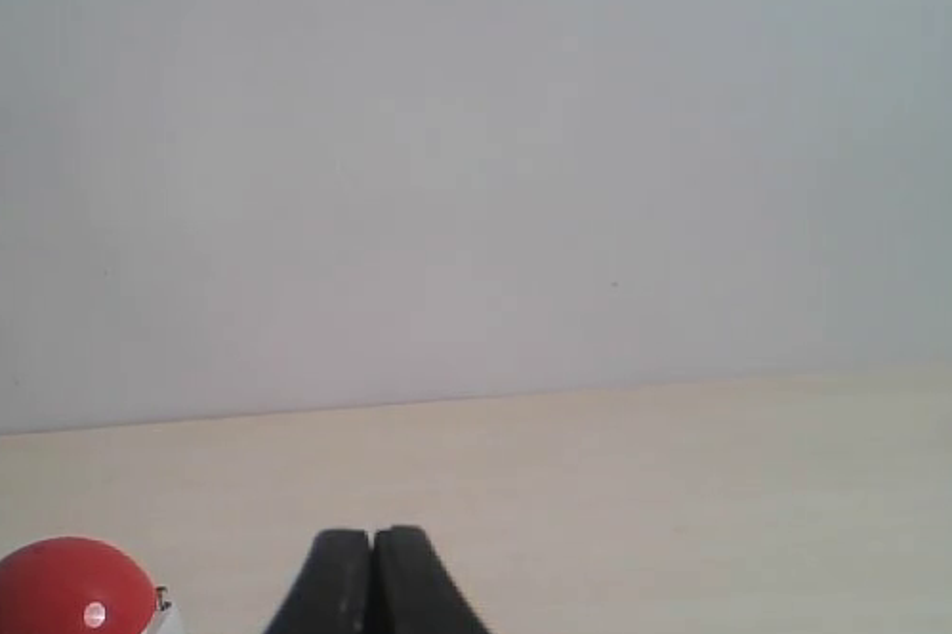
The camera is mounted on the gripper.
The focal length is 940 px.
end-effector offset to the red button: 5 in to the left, then 7 in down, then 10 in forward.
